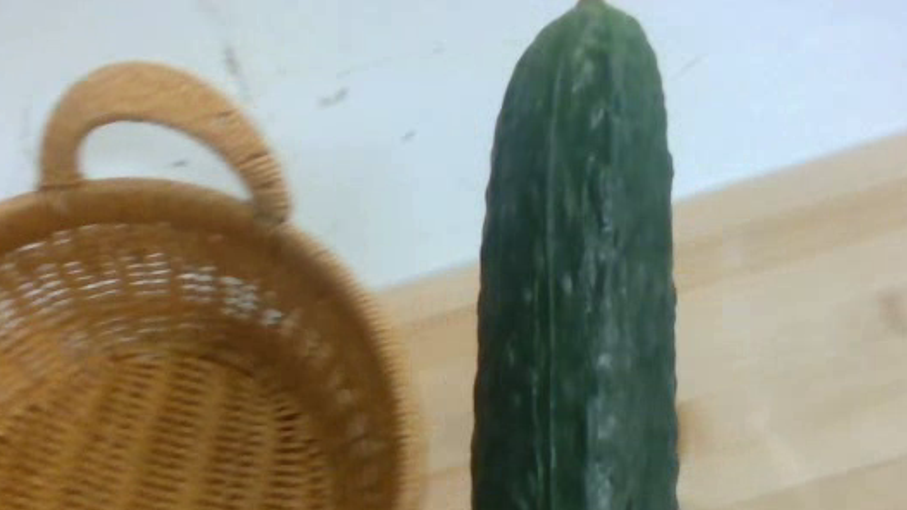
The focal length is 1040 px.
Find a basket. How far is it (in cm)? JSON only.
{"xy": [133, 450], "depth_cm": 46.3}
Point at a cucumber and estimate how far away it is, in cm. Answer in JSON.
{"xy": [576, 428], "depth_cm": 14.7}
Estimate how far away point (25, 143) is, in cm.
54.4
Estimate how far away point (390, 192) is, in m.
0.50
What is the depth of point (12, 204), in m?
0.43
